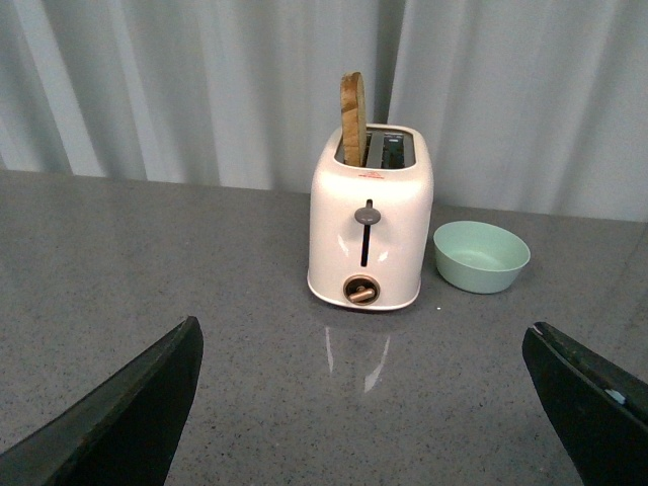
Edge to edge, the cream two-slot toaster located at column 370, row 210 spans 11.9 centimetres.
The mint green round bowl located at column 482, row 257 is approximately 11.4 centimetres in width.
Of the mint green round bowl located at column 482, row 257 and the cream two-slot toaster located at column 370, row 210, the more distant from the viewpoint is the mint green round bowl.
